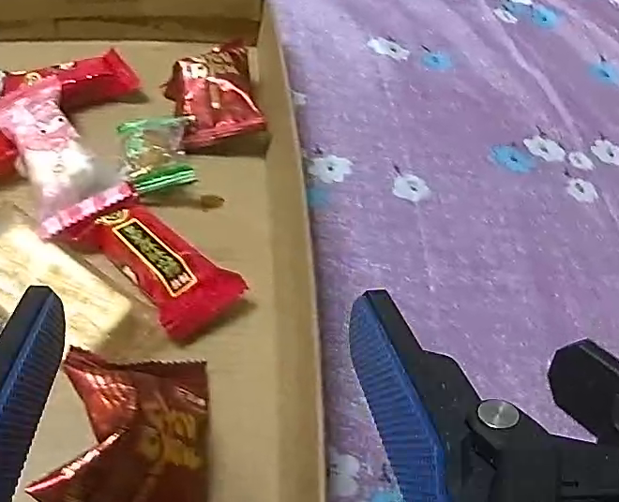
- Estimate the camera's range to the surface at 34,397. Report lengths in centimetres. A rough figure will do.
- 9cm
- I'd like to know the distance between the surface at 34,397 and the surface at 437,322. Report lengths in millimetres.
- 173mm
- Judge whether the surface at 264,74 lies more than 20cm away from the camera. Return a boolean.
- true
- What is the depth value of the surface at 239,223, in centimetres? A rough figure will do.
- 25cm
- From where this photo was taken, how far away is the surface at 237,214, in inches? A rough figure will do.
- 10in
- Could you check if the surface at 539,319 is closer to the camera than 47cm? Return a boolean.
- true
